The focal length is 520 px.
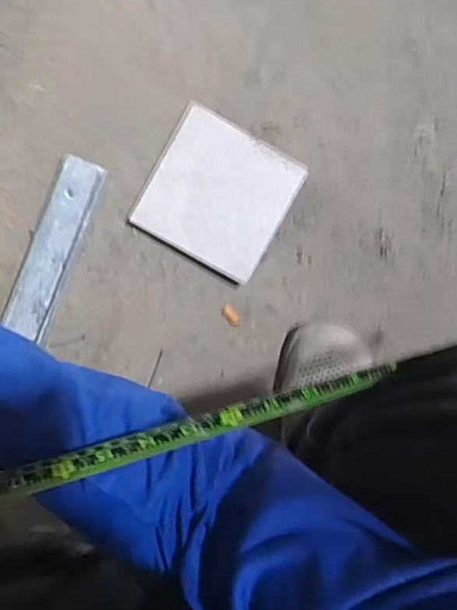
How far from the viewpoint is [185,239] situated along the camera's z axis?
0.59m

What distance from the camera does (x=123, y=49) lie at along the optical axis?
568mm

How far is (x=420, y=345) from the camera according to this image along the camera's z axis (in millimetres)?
621

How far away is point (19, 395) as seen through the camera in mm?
316

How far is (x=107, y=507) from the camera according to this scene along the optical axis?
0.34 m

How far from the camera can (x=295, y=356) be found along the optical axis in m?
0.60

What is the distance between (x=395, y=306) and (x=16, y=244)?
0.45m

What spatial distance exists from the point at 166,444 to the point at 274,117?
1.349 ft

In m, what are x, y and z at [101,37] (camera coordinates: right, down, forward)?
(-0.139, -0.294, 0.565)

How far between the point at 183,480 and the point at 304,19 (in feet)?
1.68

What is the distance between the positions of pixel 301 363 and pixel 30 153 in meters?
0.39

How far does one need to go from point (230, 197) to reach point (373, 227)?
17.9 cm

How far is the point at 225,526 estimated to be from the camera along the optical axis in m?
0.33

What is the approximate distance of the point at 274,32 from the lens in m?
0.57

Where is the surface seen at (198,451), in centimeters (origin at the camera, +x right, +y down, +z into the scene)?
(-1.9, 9.6, 34.6)

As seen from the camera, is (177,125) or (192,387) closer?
(177,125)

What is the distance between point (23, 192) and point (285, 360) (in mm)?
357

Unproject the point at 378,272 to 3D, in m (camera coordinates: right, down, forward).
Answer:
(0.184, -0.040, 0.622)

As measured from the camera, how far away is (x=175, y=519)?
333mm

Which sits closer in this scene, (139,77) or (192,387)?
(139,77)
